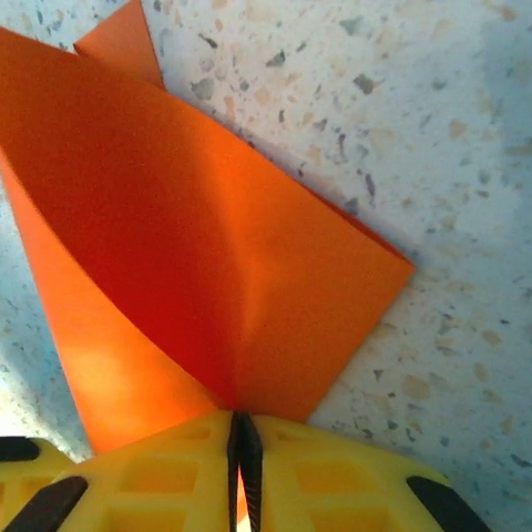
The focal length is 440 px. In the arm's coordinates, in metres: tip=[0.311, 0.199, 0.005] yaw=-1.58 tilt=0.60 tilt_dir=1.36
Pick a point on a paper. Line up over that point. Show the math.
Paper: at (204, 287)
Where the gripper would land: (246, 430)
Offset right in the image ≈ -0.006 m
Offset up in the image ≈ 0.033 m
Image right, in the arm's axes = (cos(yaw), sin(yaw)) = (cos(-1.58), sin(-1.58)) = (-0.009, -1.000)
Image up, in the arm's axes = (-sin(yaw), cos(yaw)) = (1.000, -0.009)
Move = offset right · image right + offset up · image up = -0.006 · (-0.009, -1.000) + 0.033 · (1.000, -0.009) = (0.033, 0.006) m
Goal = tip + move = (0.311, 0.199) + (0.033, 0.006) = (0.344, 0.205) m
Length of the move = √(0.033² + 0.006²) = 0.034 m
Lined up before the move (within 0.02 m)? 0.034 ≥ 0.02, so no
